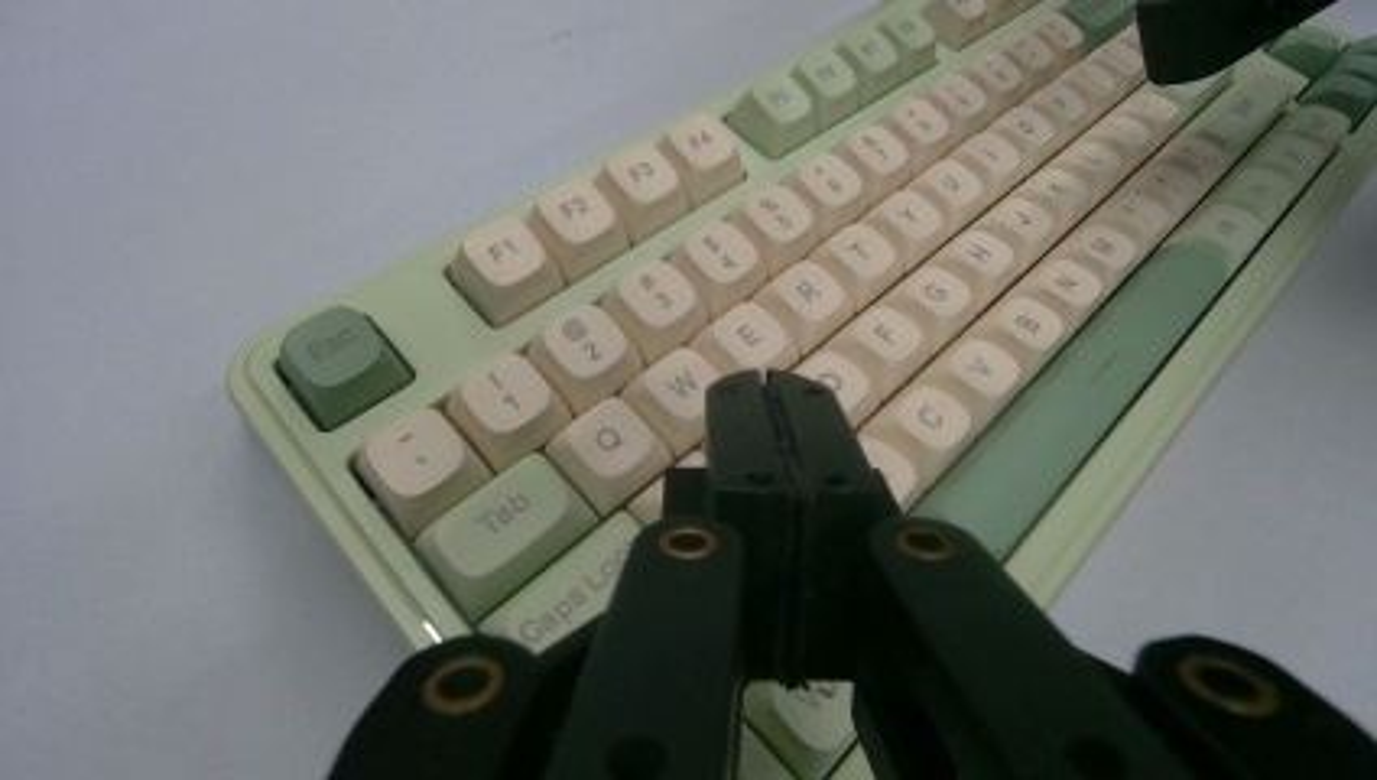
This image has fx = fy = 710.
What does the green Esc key @ (342,365) measure across?
1.9 centimetres

What depth does the camera see the keyboard @ (988,232) at?
17.4 centimetres

i need the depth for the green Esc key @ (342,365)
12.6 centimetres

